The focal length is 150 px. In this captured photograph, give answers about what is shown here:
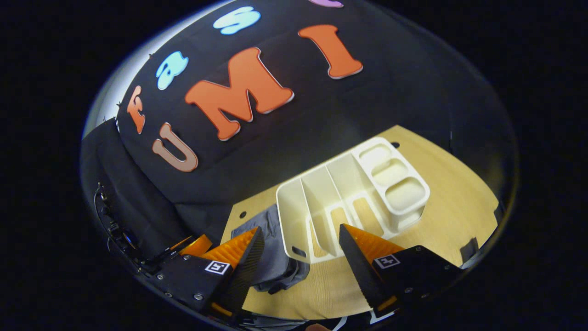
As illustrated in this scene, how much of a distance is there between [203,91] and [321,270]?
0.780 meters

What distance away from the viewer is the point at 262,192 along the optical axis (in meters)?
0.820

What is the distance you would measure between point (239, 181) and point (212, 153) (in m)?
0.230

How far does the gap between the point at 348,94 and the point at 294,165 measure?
17.29 inches

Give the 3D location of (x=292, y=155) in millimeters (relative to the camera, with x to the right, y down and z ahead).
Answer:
(-8, -73, 663)

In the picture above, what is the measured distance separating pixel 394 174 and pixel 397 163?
1.38 inches

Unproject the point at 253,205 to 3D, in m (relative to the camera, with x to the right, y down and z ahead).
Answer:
(-0.231, 0.227, 0.780)

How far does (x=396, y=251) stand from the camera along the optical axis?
0.072 metres

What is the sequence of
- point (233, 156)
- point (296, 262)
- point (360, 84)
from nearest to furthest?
point (296, 262), point (360, 84), point (233, 156)

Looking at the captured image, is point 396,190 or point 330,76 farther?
point 330,76

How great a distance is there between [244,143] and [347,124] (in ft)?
1.470

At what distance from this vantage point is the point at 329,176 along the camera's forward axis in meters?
0.425

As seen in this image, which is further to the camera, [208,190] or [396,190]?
[208,190]

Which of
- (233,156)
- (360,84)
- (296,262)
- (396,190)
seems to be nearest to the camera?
(396,190)

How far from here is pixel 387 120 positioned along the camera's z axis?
0.560m

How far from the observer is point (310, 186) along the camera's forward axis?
1.453 ft

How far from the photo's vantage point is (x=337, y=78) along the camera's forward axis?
1.397 feet

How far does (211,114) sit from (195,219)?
0.914m

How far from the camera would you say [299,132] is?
0.583 metres

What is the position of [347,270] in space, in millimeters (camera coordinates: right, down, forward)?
(139, 303, 285)

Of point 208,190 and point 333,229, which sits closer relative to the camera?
point 333,229

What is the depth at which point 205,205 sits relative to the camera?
0.866 m

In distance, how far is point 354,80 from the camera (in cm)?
43.0
